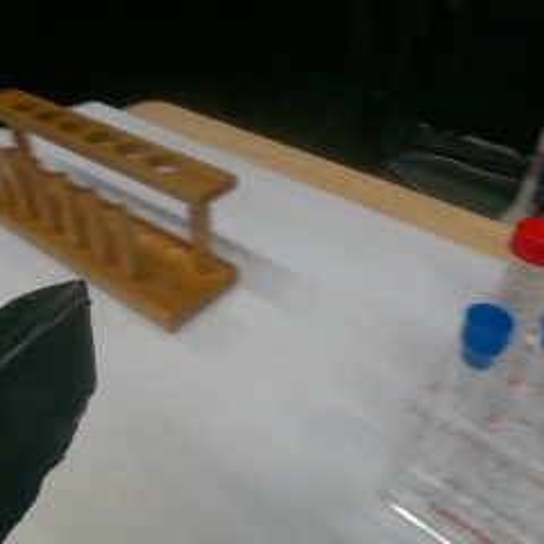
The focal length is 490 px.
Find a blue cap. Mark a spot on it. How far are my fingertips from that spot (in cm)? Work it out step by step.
Where the fingertips would meet: at (319, 300), depth ~ 11.2 cm
Blue cap: at (486, 332), depth ~ 16.7 cm
Forward = object depth - fingertip depth = 16.7 - 11.2 = 5.5 cm
Right of the fingertips ~ 6.1 cm
Down from the fingertips ~ 1.4 cm
Distance = sqrt(forward**2 + right**2 + down**2) = sqrt(5.5**2 + 6.1**2 + 1.4**2) = 8.3 cm
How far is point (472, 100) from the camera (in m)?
2.068
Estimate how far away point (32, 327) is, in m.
0.070
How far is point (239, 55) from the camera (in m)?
1.602
